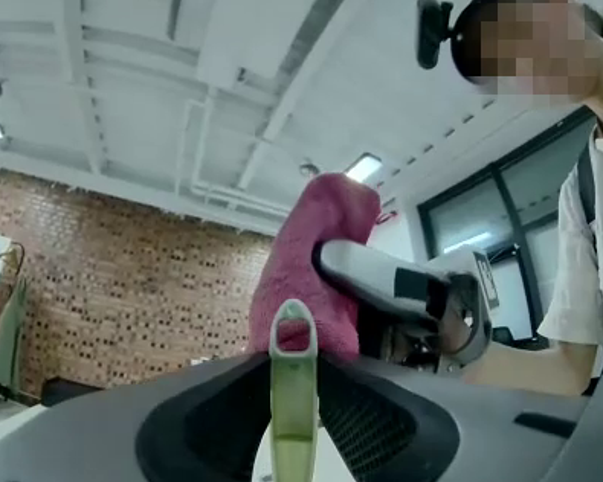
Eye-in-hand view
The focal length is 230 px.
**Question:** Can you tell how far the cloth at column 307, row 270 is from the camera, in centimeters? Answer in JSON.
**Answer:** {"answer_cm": 13.7}

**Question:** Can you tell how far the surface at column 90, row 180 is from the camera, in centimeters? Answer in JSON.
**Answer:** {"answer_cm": 215.0}

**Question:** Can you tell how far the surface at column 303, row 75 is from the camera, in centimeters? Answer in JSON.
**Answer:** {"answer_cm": 141.8}

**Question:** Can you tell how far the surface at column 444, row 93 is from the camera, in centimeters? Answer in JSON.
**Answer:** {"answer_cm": 160.9}

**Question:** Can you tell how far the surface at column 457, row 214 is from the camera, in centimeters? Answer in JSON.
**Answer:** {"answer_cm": 229.6}

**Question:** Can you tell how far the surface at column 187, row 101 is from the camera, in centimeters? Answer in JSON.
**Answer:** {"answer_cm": 140.3}

